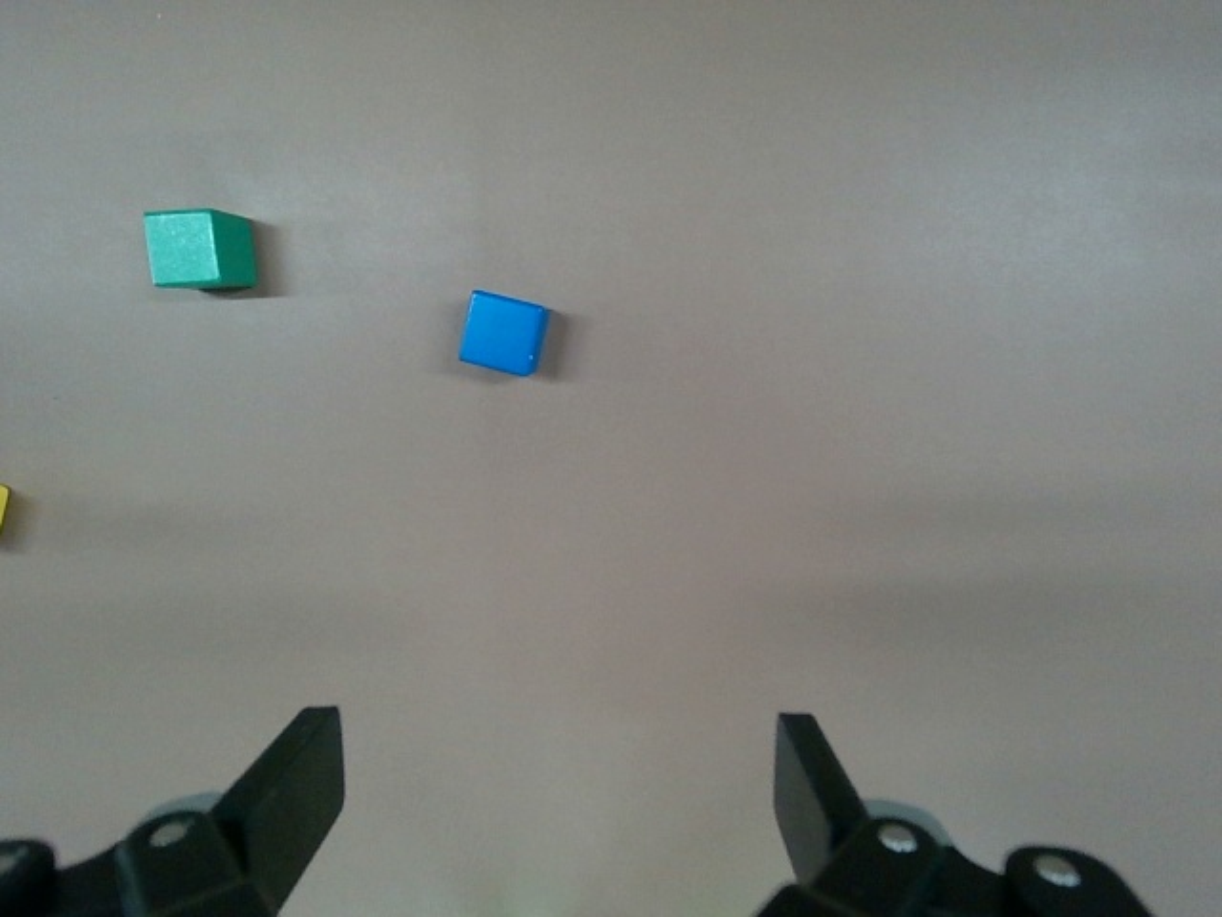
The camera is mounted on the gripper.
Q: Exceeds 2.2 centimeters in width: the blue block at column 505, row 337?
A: Yes.
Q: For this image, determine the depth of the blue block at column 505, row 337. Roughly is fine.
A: 50 centimeters.
